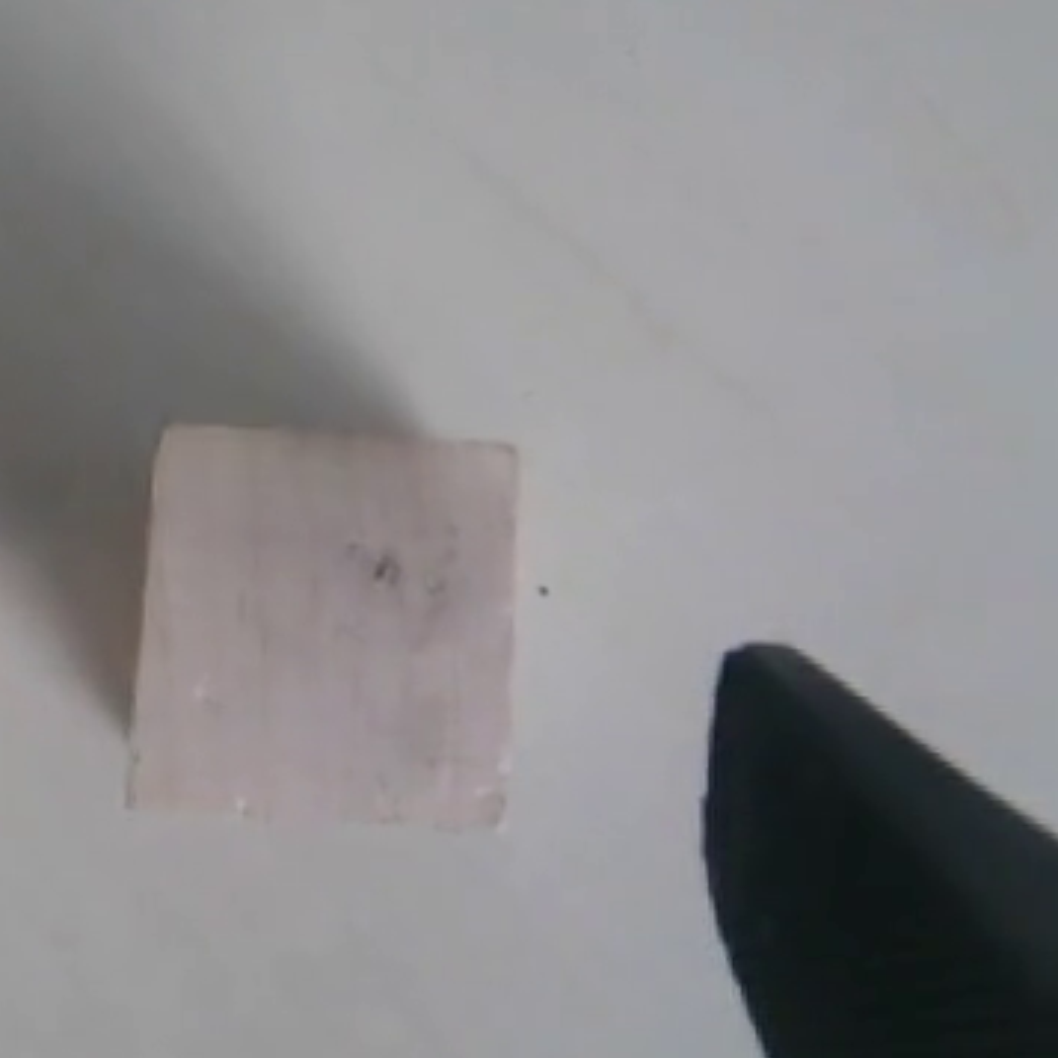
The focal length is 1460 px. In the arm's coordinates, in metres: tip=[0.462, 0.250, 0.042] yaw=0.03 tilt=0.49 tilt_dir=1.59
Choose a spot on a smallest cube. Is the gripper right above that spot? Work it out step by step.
Smallest cube: at (327, 626)
Where the gripper would land: (327, 725)
Error right in the image ≈ -0.001 m
Error up in the image ≈ 0.010 m
Image right, in the arm's axes = (cos(yaw), sin(yaw)) = (cos(0.03), sin(0.03)) = (1.000, 0.030)
Image up, in the arm's axes = (-sin(yaw), cos(yaw)) = (-0.030, 1.000)
Move = error right * image right + error up * image up = -0.001 * (1.000, 0.030) + 0.010 * (-0.030, 1.000) = (-0.001, 0.010) m
Target = tip + move = (0.462, 0.250) + (-0.001, 0.010) = (0.461, 0.260) m
Length of the move = sqrt((-0.001)^2 + 0.010^2) = 0.010 m
Lined up (within 0.02 m)? 0.010 < 0.02, so yes
